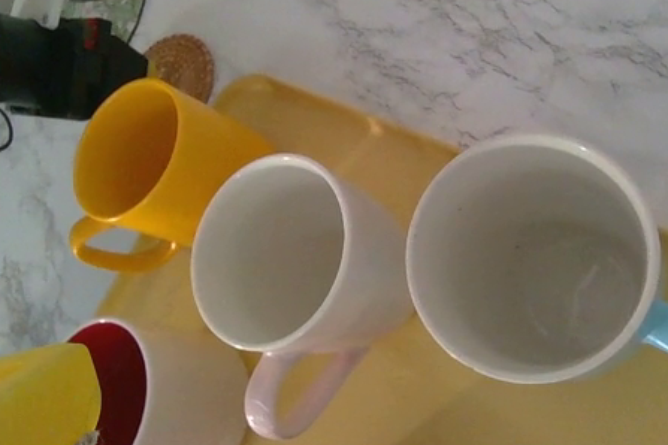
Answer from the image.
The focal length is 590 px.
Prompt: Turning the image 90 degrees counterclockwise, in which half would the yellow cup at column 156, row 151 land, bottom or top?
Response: bottom

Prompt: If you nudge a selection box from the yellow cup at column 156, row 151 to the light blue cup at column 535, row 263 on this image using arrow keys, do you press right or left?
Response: right

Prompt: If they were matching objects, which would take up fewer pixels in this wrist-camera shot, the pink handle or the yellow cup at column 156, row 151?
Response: the yellow cup

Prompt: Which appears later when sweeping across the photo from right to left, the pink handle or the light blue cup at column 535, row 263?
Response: the pink handle

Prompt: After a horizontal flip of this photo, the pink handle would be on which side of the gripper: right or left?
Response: right

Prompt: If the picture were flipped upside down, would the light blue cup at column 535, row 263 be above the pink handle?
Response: no

